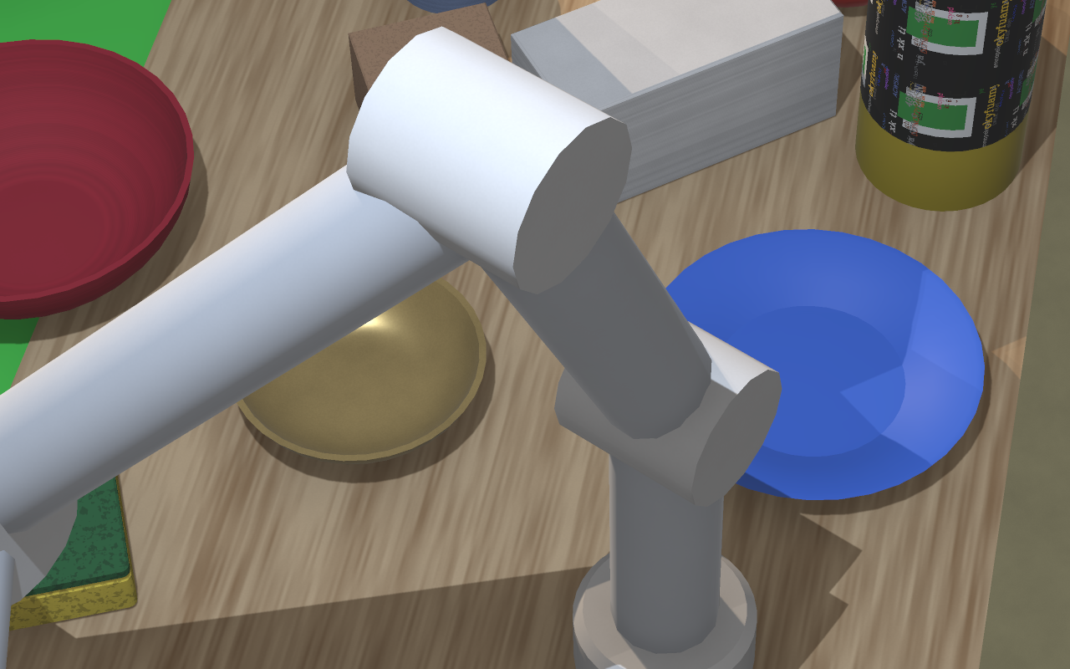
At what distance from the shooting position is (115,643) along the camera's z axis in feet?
3.814

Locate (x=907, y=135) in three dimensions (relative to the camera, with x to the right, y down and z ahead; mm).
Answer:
(164, -87, 1264)

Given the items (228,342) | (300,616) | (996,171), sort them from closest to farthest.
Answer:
(228,342) < (300,616) < (996,171)

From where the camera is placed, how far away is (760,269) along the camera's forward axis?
1.260 metres

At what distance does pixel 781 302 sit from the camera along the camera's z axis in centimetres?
125.7

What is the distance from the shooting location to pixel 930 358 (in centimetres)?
123.0

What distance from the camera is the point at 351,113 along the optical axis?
1.342m

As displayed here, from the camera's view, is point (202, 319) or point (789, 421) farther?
point (789, 421)

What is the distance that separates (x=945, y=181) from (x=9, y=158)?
1.397ft

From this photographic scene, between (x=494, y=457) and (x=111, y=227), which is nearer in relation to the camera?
(x=494, y=457)

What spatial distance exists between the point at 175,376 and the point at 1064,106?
64.97 inches

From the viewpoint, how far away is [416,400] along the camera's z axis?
123.0 cm

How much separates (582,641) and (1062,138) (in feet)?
4.497

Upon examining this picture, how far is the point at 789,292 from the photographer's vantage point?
1259mm

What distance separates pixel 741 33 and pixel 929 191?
0.111 metres

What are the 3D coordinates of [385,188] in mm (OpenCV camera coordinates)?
(-42, -41, 806)

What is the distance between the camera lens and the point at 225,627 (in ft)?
3.825
